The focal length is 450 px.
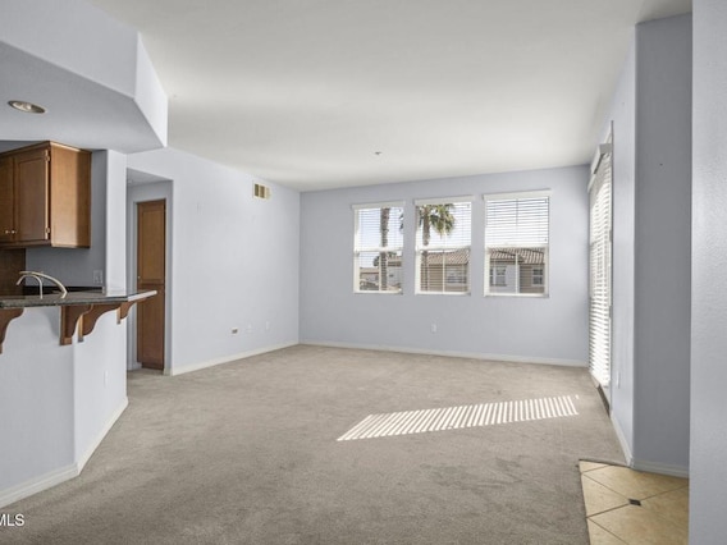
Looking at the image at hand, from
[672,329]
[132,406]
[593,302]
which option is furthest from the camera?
[593,302]

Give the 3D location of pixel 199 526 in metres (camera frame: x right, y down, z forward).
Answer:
(-0.78, 1.20, 2.18)

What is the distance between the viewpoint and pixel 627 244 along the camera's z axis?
2919mm

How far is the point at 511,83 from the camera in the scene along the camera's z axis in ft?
11.6

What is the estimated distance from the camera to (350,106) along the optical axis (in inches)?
161

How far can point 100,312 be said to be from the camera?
3.01 m

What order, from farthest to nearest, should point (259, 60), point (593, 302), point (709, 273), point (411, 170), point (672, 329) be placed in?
point (411, 170) → point (593, 302) → point (259, 60) → point (672, 329) → point (709, 273)

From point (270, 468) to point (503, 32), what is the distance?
10.1 feet

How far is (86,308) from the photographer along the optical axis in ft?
9.24

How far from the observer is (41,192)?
377 cm

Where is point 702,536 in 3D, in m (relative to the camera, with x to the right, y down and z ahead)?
(1.14, 0.89, 1.49)

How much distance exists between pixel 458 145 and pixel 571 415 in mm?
3085

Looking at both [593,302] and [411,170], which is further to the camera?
[411,170]

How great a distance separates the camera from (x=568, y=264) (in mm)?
6033

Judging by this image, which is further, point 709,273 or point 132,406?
point 132,406

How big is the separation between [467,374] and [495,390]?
0.81 meters

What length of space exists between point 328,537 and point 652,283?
2.30m

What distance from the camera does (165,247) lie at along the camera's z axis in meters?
5.59

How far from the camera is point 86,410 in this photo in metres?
3.06

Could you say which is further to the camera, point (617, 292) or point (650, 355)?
point (617, 292)

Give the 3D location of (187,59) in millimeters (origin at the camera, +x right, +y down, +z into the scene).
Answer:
(-1217, -1478, 3198)

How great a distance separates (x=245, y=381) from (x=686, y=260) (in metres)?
4.29

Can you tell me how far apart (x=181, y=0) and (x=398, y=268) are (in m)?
5.22
